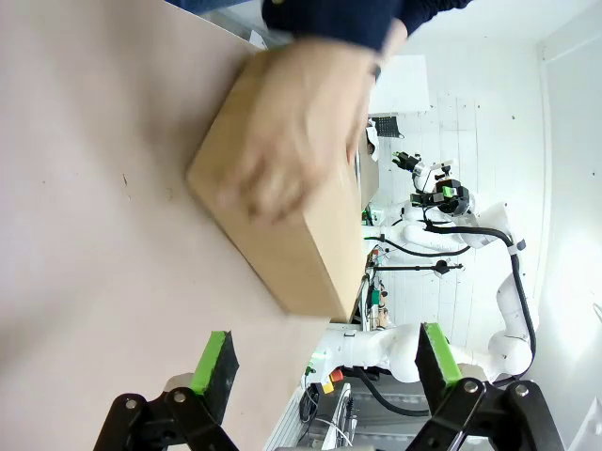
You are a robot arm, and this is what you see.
**Question:** From where the camera sits, does pixel (521,188) lie nearer than pixel (257,151)? Return a boolean.
**Answer:** False

**Question:** Work out how far pixel (415,142) is from the camera's viewpoint.
**Answer:** 2.76 m

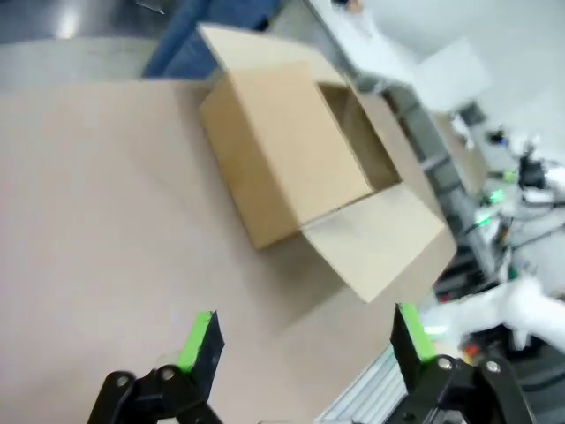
**Question:** From where the camera sits, does pixel (464,211) lie nearer than pixel (318,276)? Return a boolean.
**Answer:** False

**Question:** Work out how far pixel (78,25) is from the camera's viewpoint.
**Answer:** 1.30 m

